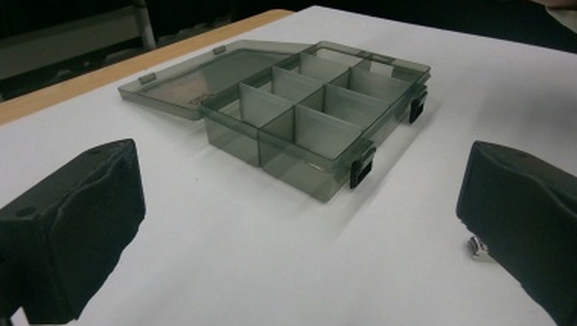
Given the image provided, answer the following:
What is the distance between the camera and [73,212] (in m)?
0.061

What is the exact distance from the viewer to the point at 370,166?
0.860 ft

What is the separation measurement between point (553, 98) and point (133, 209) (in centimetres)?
46.4

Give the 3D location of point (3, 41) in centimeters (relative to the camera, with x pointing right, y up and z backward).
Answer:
(-116.5, 49.6, -130.7)

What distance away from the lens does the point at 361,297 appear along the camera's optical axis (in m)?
0.188

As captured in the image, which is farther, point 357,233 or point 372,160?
point 372,160

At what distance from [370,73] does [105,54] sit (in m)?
2.030

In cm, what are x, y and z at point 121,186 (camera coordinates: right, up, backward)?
(-3.9, -0.6, -7.5)

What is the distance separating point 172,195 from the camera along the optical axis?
0.813ft

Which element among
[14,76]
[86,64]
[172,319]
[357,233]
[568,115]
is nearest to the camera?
[172,319]

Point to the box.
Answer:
(320, 111)

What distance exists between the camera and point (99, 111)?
340 mm

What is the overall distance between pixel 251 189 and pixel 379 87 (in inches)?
6.59

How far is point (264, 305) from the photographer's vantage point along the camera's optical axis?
0.599ft

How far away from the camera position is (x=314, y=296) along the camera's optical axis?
7.39 inches

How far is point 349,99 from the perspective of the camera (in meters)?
0.299

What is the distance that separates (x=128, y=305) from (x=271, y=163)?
0.442 ft

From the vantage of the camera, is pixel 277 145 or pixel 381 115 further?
pixel 381 115
